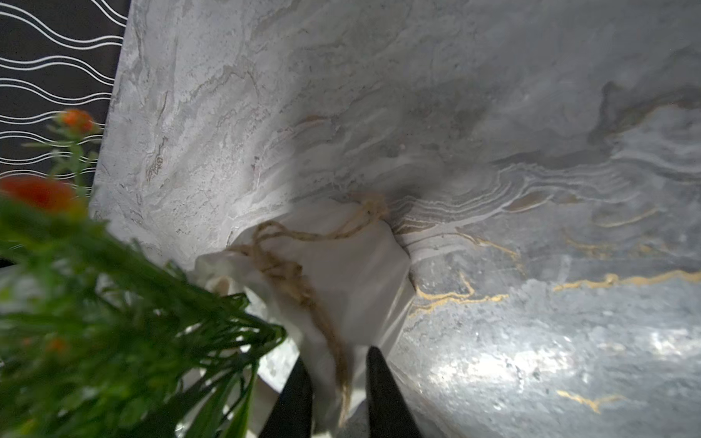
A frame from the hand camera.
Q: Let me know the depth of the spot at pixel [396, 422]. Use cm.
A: 6.3 cm
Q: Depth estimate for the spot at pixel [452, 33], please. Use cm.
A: 10.7 cm
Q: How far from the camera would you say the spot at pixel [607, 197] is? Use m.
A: 0.095 m
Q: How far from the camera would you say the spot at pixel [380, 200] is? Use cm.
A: 14.0 cm
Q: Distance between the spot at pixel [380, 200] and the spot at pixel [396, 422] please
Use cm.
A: 9.5 cm
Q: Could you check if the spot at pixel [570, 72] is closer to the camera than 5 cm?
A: no
